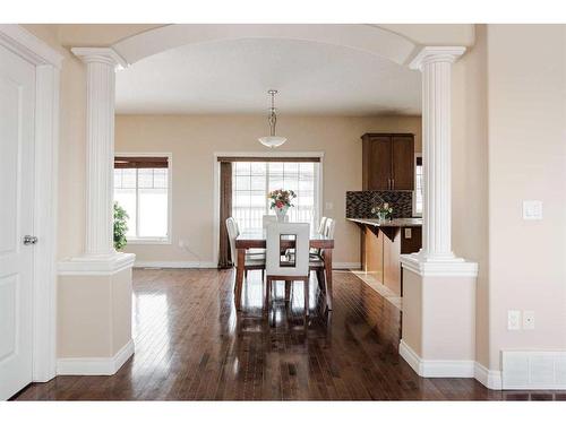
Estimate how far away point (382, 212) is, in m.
6.330
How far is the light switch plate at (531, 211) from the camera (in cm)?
250.0
